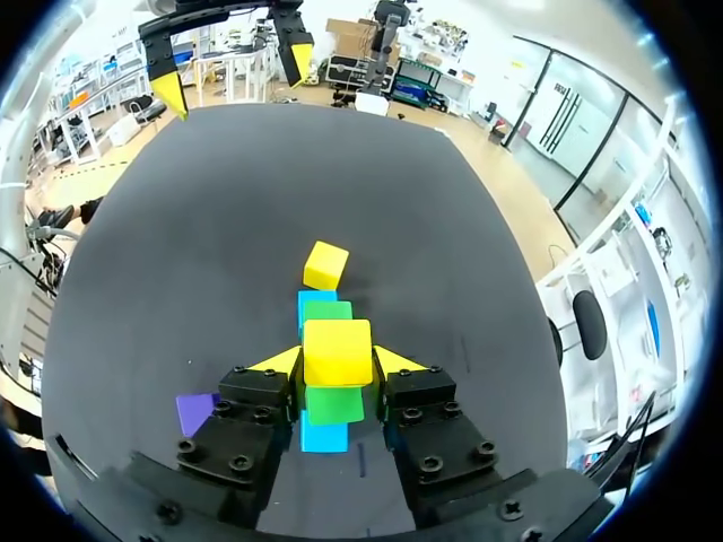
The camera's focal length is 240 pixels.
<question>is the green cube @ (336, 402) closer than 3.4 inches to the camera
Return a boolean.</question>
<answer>false</answer>
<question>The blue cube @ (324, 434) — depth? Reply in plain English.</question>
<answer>Depth: 4.9 inches.</answer>
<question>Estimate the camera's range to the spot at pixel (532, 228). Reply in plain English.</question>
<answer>Depth: 69.6 inches.</answer>
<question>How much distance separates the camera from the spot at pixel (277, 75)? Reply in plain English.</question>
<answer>Around 103.9 inches.</answer>
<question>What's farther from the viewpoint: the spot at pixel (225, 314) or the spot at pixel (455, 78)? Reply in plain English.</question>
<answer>The farther one is the spot at pixel (455, 78).</answer>
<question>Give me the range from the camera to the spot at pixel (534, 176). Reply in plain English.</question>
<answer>102.1 inches, roughly.</answer>
